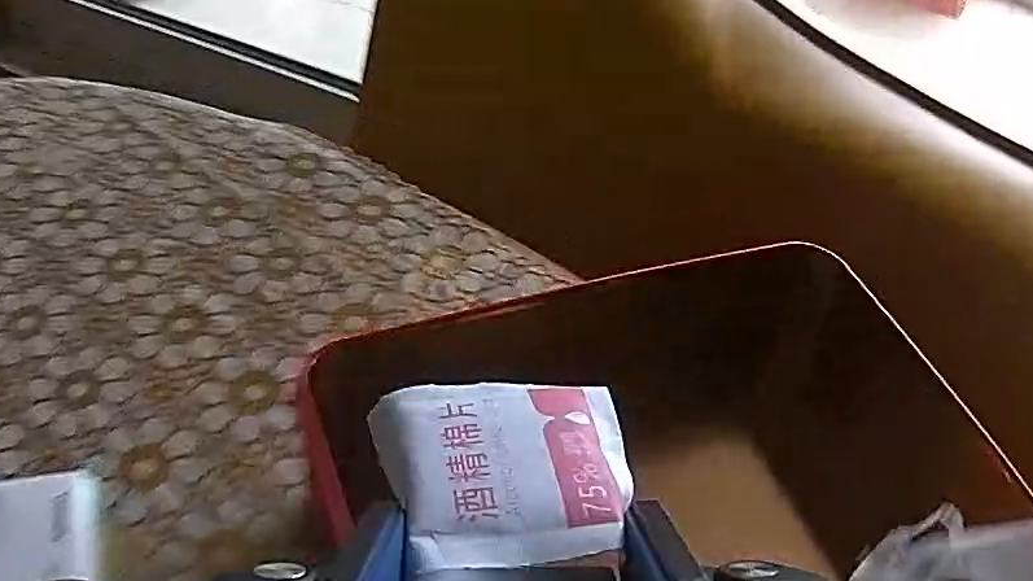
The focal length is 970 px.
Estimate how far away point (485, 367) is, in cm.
28.5
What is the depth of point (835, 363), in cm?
30.7
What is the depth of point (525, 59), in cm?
62.4
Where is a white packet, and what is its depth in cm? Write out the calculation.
Location: (506, 474)
Edge pixels: (387, 479), (627, 469)
Size in pixels = sqrt((627 - 387)**2 + (479 - 469)**2) = 240 px
True size ~ 3.7 cm
Distance from the camera = focal length * true size / size in pixels = 970 * 3.7 / 240 = 15.0 cm
